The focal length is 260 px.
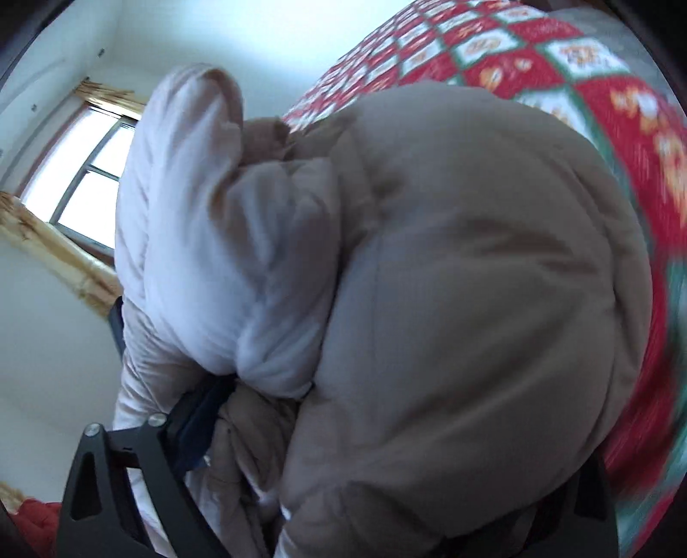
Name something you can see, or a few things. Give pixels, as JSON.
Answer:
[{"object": "window", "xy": [82, 180]}]

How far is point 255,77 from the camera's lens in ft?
4.640

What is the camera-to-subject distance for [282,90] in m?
1.540

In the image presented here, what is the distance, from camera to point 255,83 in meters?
1.471
